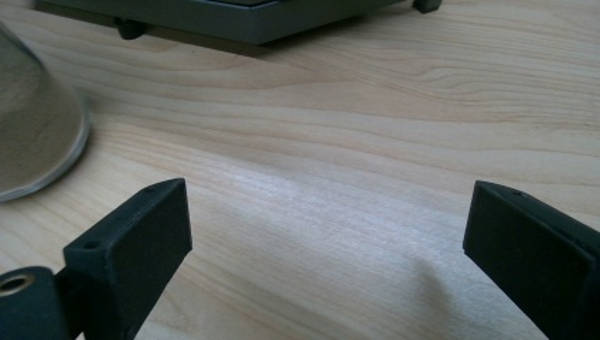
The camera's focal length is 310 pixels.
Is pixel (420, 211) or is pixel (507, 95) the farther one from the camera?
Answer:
pixel (507, 95)
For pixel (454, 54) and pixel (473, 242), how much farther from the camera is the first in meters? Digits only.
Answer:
0.063
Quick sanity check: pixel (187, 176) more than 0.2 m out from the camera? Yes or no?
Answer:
No.
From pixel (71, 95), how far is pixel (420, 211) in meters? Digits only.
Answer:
0.116
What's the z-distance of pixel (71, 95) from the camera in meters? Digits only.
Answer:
0.100
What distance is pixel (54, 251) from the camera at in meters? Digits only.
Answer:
0.087
